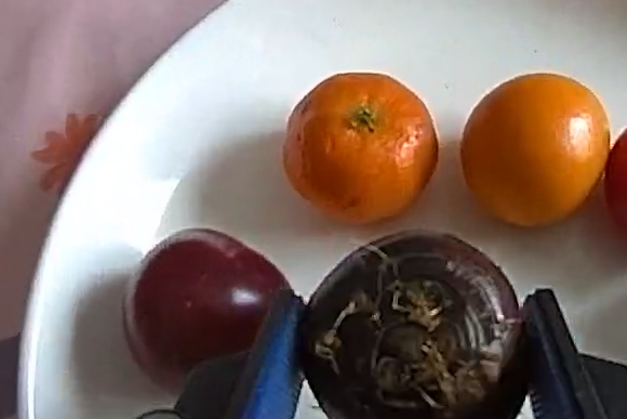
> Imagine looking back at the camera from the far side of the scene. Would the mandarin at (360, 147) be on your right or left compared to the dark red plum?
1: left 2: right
1: left
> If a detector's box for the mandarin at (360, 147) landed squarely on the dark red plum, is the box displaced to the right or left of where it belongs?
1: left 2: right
1: left
